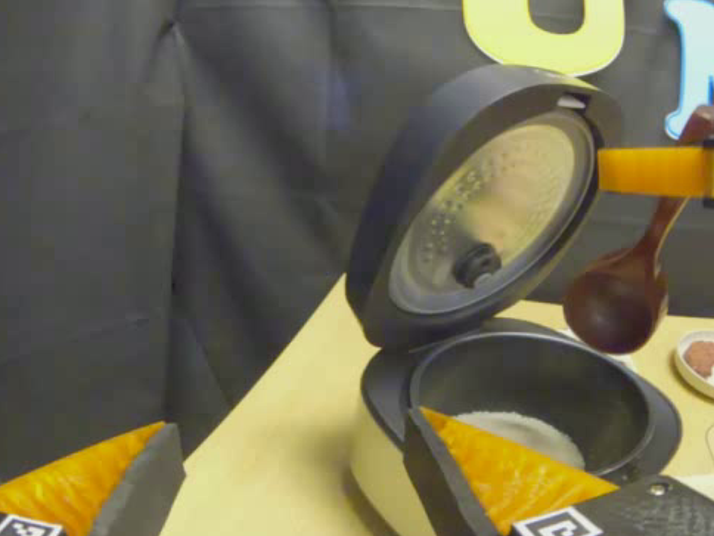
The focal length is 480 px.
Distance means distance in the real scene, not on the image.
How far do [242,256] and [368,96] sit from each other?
45.0cm

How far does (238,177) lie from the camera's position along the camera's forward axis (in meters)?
0.89

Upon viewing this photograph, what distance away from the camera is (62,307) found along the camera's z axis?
26.37 inches

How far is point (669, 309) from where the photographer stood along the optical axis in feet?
2.82

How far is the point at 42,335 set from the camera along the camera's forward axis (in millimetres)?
642

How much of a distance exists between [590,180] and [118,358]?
0.82m

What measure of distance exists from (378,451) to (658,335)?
2.186 feet

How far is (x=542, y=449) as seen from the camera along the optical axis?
0.43 metres

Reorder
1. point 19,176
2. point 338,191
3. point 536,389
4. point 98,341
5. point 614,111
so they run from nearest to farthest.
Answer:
point 614,111 < point 536,389 < point 19,176 < point 98,341 < point 338,191

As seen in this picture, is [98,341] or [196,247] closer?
[98,341]

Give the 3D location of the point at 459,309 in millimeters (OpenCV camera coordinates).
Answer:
(96, 45, 431)

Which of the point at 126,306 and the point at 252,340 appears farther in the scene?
the point at 252,340

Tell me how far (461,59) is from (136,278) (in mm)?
746

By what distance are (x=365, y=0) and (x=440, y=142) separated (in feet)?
2.19

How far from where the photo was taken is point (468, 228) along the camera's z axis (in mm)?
371

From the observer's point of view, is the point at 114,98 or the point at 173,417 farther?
the point at 173,417

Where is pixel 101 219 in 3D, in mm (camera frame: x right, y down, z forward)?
(-430, -83, 707)

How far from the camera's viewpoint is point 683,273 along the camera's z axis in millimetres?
820

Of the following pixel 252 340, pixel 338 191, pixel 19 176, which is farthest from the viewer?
pixel 252 340

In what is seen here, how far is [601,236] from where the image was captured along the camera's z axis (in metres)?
0.83

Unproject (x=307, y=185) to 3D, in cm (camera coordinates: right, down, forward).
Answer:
(-9.7, -18.6, 91.6)

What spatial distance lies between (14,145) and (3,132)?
29 millimetres

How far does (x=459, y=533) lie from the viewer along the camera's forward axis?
91mm
